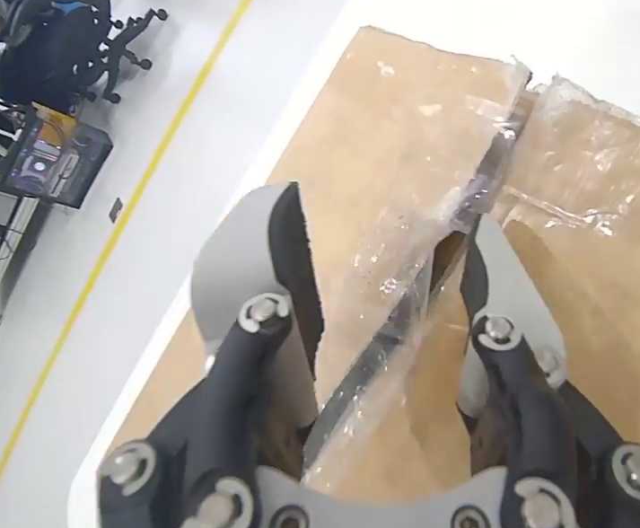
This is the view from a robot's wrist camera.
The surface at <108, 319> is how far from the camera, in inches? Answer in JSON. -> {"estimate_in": 84.4}
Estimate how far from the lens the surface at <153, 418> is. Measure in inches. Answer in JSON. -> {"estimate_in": 10.2}
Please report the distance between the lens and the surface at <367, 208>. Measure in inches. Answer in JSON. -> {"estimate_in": 6.5}
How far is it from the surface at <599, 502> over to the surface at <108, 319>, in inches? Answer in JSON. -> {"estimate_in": 91.5}
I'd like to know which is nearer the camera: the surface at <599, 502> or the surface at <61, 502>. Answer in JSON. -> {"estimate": "surface at <599, 502>"}
